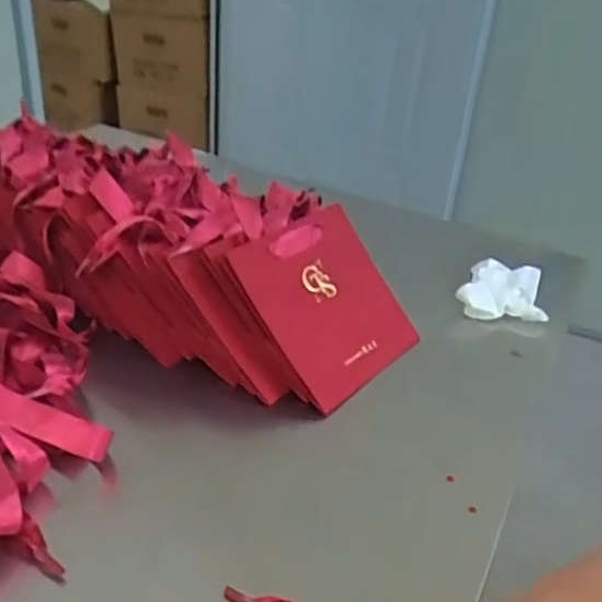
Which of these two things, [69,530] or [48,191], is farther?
[48,191]

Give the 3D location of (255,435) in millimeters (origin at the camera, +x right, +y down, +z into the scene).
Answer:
(-34, 100, 502)

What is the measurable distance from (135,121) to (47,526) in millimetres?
2342

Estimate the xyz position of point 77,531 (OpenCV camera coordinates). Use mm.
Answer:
(-146, 151, 444)

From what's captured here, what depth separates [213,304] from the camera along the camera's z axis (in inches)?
20.13

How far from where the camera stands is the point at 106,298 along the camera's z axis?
1.818 feet

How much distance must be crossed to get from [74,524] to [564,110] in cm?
44.9

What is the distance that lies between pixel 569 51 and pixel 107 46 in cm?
230.0

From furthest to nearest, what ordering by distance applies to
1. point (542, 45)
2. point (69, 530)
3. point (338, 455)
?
point (338, 455)
point (69, 530)
point (542, 45)

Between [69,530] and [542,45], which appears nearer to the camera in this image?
[542,45]

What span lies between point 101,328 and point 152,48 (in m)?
2.02

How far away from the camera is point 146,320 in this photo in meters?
0.54

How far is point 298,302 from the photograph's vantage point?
0.54 meters

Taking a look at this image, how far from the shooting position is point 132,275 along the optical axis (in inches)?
21.24

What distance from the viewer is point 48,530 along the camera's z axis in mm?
437

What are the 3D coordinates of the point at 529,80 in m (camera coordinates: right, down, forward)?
(0.149, -0.143, 0.441)

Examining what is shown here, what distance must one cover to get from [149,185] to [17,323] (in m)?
0.15

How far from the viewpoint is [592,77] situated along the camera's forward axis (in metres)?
0.45

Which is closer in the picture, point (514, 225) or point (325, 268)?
point (325, 268)

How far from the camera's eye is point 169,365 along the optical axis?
1.741 ft

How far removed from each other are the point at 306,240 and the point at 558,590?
1.092 ft

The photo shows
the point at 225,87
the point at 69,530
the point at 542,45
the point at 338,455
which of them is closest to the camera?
the point at 542,45

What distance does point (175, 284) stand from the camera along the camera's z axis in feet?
1.71
